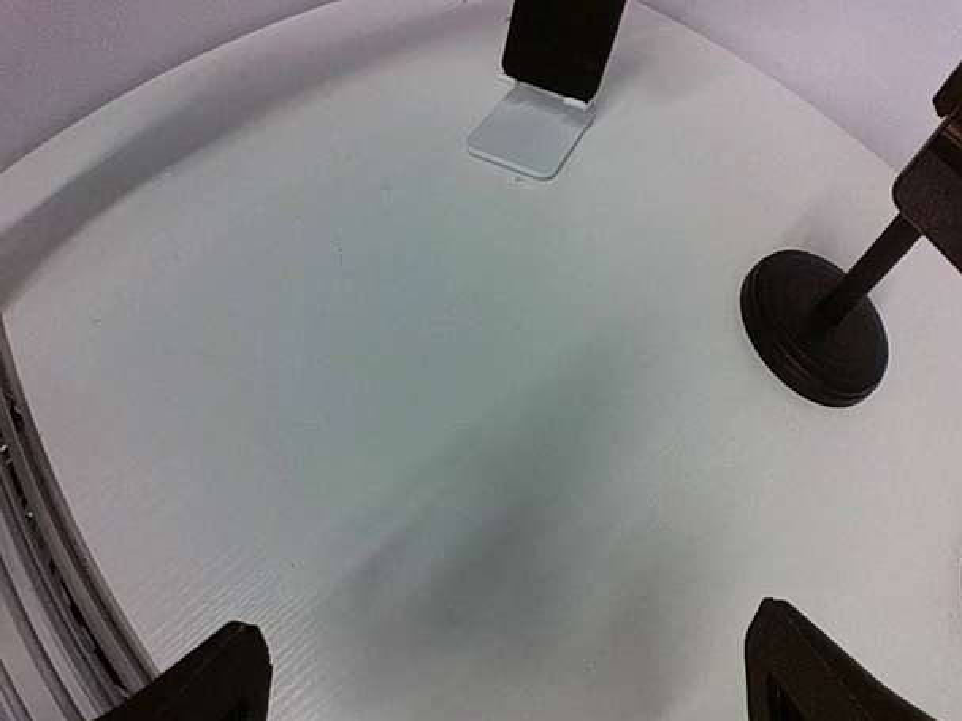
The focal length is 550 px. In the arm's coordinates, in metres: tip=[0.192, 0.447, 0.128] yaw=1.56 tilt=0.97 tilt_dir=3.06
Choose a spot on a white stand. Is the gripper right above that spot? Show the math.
White stand: pixel (533, 127)
Going straight down, the gripper lands at: (463, 657)
Offset right in the image: about 0.044 m
Offset up in the image: about 0.337 m
Image right, in the arm's axes = (cos(yaw), sin(yaw)) = (cos(1.56), sin(1.56)) = (0.011, 1.000)
Image up, in the arm's axes = (-sin(yaw), cos(yaw)) = (-1.000, 0.011)
Move = offset right * image right + offset up * image up = 0.044 * (0.011, 1.000) + 0.337 * (-1.000, 0.011) = (-0.337, 0.048) m
Target = tip + move = (0.192, 0.447) + (-0.337, 0.048) = (-0.145, 0.495) m
Length of the move = sqrt((-0.337)^2 + 0.048^2) = 0.340 m
Lined up (within 0.02 m)? 0.340 >= 0.02, so no
